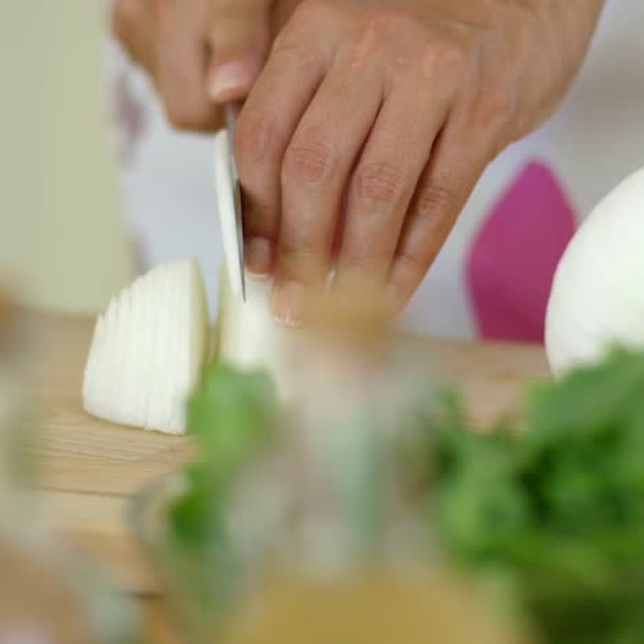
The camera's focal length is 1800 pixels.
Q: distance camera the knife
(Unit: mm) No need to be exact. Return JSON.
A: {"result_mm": 625}
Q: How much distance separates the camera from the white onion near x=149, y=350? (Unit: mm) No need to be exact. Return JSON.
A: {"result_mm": 645}
